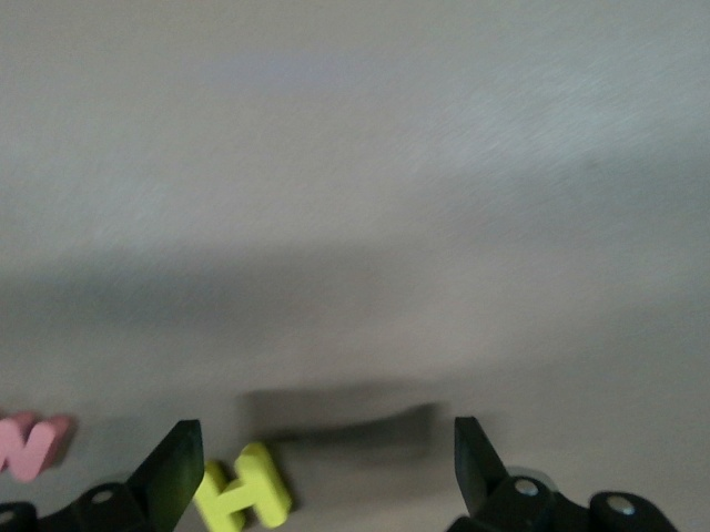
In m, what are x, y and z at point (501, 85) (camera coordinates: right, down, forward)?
(0.050, -0.063, 0.148)

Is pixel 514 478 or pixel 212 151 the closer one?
pixel 514 478

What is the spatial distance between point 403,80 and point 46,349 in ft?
0.55

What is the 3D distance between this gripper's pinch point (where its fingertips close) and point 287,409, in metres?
0.02

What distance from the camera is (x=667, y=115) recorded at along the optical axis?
0.15 m

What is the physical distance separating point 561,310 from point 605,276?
0.065 feet

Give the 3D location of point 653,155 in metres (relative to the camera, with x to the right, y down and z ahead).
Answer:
(0.104, -0.040, 0.150)

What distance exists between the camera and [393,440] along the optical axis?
166 mm

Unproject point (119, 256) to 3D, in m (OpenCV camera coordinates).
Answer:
(-0.089, -0.004, 0.160)

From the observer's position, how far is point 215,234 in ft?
0.52

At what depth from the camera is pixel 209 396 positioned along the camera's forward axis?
0.17 meters

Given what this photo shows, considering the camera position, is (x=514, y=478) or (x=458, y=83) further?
(x=458, y=83)

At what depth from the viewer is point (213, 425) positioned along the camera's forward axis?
16.8cm

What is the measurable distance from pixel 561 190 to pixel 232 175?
11.8 centimetres

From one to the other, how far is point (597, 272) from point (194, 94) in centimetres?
15.8

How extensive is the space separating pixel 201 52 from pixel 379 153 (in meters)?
0.07

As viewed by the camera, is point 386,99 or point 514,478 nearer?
point 514,478

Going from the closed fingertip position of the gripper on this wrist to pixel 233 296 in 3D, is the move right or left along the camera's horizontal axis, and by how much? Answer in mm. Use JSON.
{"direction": "left", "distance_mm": 35}

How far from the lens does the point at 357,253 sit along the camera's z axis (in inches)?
6.18

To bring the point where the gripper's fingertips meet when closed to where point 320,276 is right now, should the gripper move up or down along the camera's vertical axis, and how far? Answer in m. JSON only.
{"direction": "up", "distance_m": 0.057}

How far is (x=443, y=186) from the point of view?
15.3 centimetres

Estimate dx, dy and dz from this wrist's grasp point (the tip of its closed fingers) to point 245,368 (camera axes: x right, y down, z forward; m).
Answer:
(-0.032, -0.021, 0.000)

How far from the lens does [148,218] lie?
158mm

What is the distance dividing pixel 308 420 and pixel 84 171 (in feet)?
0.41

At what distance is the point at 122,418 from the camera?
0.17 m
